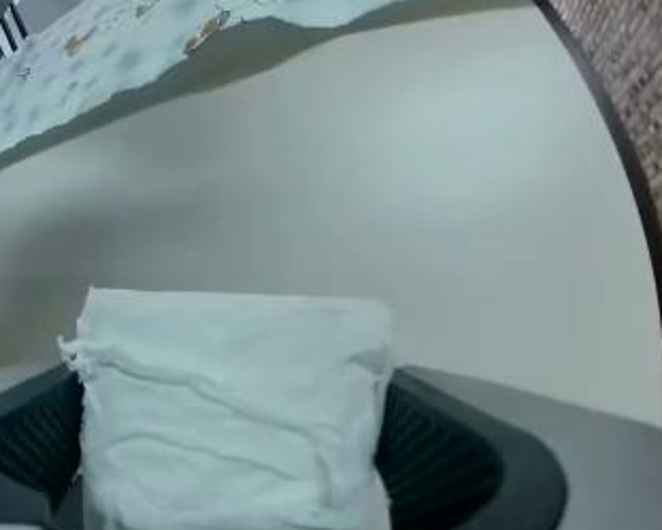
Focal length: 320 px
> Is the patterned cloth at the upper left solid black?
No, it's a pale whitish-blue with small orange-brown and grey markings.
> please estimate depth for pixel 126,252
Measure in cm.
25.7
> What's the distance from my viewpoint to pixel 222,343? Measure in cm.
7.4
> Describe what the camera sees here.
A gripper with dark ribbed fingers and a white wrinkled sheet between them is over a pale smooth surface, with a patterned cloth at the upper left and a brown woven-looking texture at the upper right.
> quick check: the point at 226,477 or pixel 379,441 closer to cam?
point at 226,477
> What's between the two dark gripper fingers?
A white, wrinkled piece of fabric or tissue-like material is between them.
